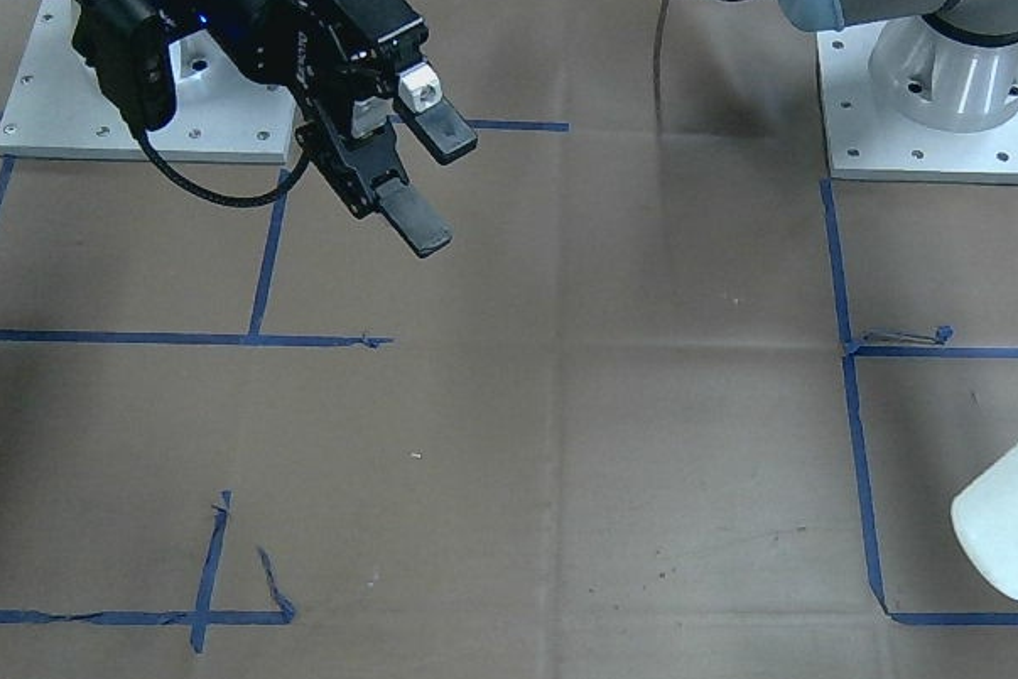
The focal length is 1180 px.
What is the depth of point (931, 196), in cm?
107.9
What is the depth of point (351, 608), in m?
0.85
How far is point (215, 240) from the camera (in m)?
1.01
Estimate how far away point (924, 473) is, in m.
0.93
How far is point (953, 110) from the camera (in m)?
1.08
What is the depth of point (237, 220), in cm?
102.6
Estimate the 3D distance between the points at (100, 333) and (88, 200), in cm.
15.3
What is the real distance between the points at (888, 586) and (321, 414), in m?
0.46
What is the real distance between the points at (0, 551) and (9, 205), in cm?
33.4
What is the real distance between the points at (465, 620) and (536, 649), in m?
0.06
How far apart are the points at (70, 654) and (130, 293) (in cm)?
31.5
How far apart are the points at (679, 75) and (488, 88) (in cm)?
18.2
